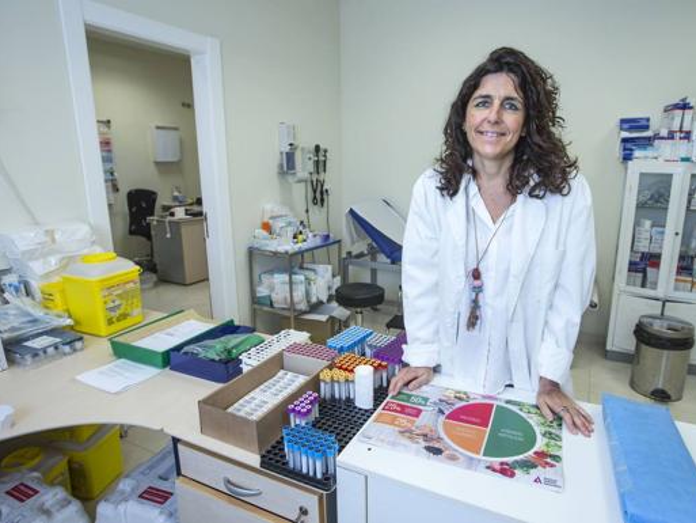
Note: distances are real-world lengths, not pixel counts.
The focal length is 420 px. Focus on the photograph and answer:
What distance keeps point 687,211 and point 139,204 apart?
5.30 metres

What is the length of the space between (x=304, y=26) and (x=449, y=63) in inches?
47.9

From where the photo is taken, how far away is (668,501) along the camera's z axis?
67 centimetres

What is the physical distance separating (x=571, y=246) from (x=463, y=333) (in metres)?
0.38

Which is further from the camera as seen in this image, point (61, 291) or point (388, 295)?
point (388, 295)

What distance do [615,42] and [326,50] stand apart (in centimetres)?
227

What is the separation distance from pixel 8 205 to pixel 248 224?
142 cm

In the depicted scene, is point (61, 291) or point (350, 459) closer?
point (350, 459)

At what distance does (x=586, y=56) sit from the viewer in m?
2.98

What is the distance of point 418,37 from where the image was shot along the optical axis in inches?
140

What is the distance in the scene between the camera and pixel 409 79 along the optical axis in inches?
145

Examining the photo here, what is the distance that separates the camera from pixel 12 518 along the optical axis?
5.01 feet

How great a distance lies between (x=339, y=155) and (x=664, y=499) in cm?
376

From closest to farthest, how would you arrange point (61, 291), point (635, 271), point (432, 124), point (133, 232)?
1. point (61, 291)
2. point (635, 271)
3. point (432, 124)
4. point (133, 232)

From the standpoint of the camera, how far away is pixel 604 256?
3176 millimetres

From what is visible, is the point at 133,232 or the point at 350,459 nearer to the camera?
the point at 350,459

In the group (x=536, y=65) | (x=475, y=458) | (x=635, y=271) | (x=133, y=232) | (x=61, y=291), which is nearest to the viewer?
(x=475, y=458)

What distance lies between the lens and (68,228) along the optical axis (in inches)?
79.2

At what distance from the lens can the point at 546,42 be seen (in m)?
3.09

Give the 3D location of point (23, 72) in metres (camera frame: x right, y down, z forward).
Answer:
(-1.35, -0.79, 1.87)

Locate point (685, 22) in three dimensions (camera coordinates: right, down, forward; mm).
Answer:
(2254, -1593, 2674)

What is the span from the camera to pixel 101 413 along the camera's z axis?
130 cm

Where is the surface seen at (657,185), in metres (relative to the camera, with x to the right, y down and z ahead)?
(2.15, -0.53, 2.80)
